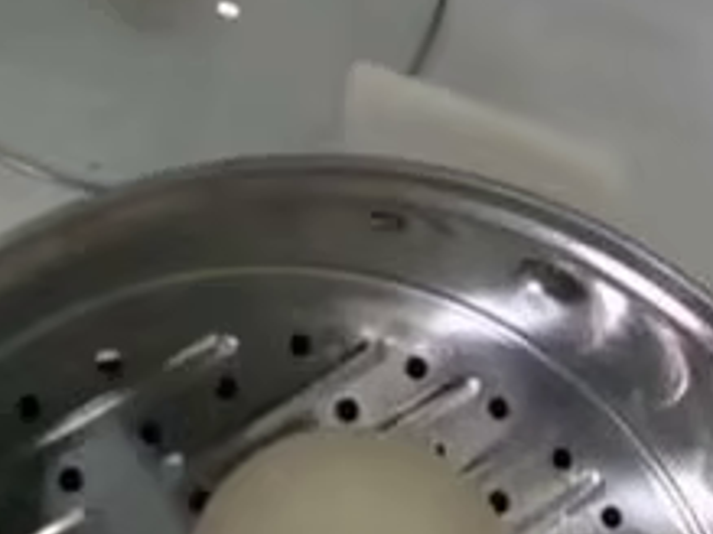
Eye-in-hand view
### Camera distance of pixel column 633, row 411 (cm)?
30.0

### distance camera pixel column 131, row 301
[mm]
292

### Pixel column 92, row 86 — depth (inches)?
17.9

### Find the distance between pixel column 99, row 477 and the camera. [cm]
27.7

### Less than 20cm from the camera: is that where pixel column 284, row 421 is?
No

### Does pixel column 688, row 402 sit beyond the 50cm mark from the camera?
No

